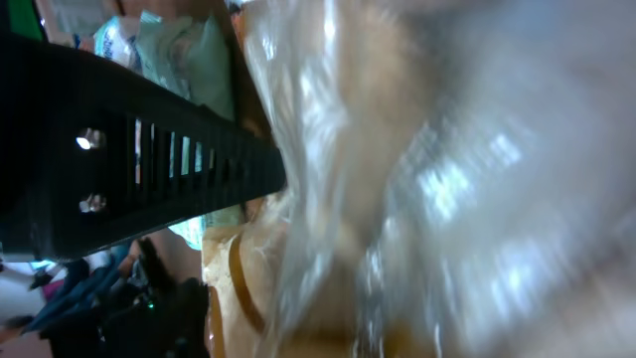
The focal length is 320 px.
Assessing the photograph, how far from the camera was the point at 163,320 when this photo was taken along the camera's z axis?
0.069 meters

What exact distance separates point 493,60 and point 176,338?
0.300ft

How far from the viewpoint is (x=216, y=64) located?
15.4 cm

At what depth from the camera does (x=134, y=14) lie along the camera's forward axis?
26.4cm

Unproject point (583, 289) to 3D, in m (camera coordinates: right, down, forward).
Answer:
(0.051, 0.022, 0.061)

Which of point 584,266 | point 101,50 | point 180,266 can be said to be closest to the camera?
point 584,266

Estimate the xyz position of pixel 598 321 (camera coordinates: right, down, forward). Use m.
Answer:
(0.053, 0.027, 0.060)

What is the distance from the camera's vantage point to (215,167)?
113 millimetres

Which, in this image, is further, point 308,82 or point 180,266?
point 180,266

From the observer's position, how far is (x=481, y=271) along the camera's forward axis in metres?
0.073

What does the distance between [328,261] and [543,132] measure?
0.067 metres

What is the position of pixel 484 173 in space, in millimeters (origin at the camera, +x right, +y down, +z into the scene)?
(39, -1, 73)

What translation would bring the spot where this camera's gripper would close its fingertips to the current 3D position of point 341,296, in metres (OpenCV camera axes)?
(0.008, 0.002, 0.005)

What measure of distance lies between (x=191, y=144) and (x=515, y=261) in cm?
9.8

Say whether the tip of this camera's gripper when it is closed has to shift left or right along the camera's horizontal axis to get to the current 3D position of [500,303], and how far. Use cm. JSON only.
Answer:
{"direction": "right", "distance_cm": 4.1}

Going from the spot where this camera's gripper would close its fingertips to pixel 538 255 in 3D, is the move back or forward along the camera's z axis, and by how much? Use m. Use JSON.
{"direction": "back", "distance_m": 0.029}

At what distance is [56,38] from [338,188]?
289mm

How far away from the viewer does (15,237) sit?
9.2cm

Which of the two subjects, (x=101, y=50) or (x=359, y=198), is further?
(x=101, y=50)

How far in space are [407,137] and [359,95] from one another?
0.069 ft

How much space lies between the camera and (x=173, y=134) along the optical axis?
104 millimetres

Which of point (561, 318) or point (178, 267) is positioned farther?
point (178, 267)

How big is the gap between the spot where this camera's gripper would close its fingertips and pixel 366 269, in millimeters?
18

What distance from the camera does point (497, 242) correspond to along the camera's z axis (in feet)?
0.234

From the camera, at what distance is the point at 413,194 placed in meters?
0.089

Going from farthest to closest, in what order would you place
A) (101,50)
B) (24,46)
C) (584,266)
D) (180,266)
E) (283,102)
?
(180,266), (101,50), (283,102), (24,46), (584,266)

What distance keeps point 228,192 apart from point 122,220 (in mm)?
34
